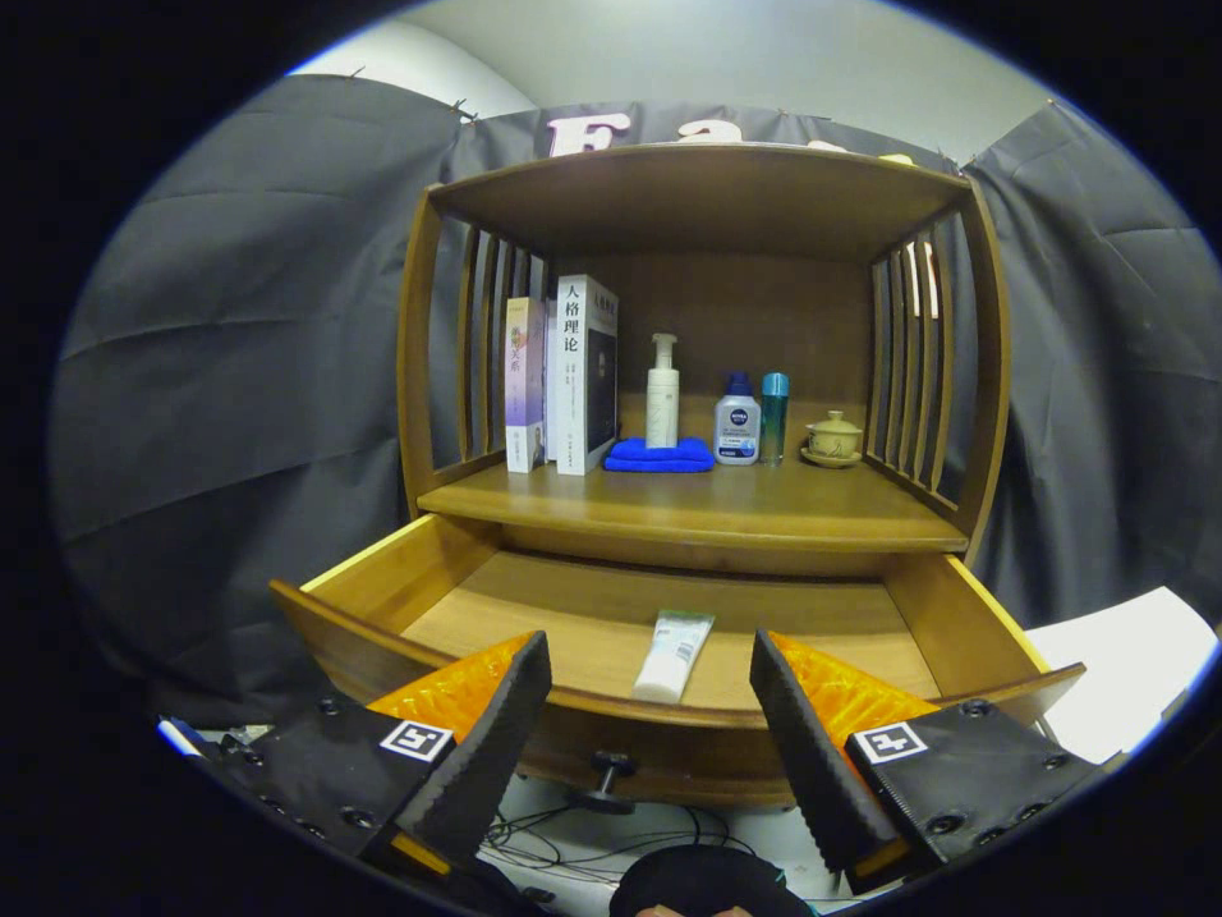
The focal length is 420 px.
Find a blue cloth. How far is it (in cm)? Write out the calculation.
Position in the image: (632, 458)
Opposite edges: (609, 455), (711, 455)
Apparent size = 711 - 609 = 102 px
True size: about 12.5 cm
Depth = focal length * true size / apparent size = 420 * 12.5 / 102 = 51.5 cm
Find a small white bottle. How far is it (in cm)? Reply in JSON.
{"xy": [734, 409], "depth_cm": 53.2}
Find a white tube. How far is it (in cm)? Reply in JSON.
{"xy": [683, 627], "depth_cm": 34.1}
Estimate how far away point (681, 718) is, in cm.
13.4
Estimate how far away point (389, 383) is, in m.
0.799
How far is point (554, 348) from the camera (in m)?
0.500
